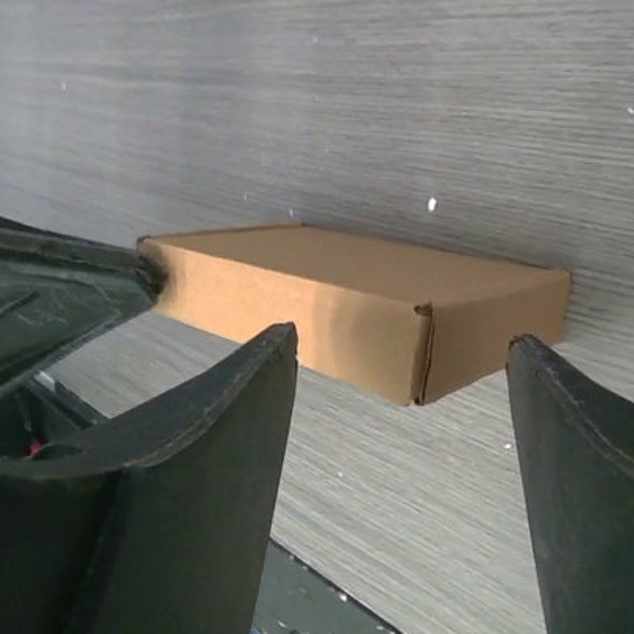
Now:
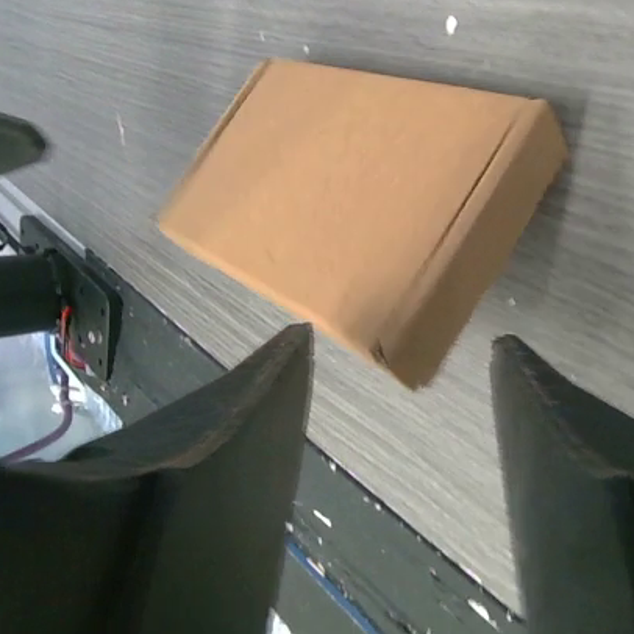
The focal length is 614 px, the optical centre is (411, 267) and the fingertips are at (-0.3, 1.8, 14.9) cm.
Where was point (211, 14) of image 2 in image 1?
[189, 171]
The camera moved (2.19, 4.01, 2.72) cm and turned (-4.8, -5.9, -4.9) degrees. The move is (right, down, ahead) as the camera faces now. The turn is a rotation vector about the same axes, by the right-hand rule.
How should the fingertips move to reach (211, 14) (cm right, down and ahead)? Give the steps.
Same point in image 1: (189, 171)
Lens distortion: small
With the camera's turn undone = (189, 171) rotated by (4.8, 5.9, 4.9) degrees = (266, 105)
Disparity in y = 105 - 14 = 91 px
Pixels from centre = 105 - 267 = -162 px
Depth = (focal length * move down - pixels from centre * move ahead) / disparity = (614 * 4.01 - (-162) * 2.72) / 91 = (2462.14 - (-440.64)) / 91 = 2902.78 / 91 = 31.9 cm
Right of the camera ≈ -10.5 cm
Down from the camera ≈ -13.3 cm
Offset = (right, down, depth) - fingertips = (-10.5, -13.3, 31.9) - (-0.3, 1.8, 14.9) = (-10.2, -15.1, 17.0) cm
Would closing now pinch that exact spot? no
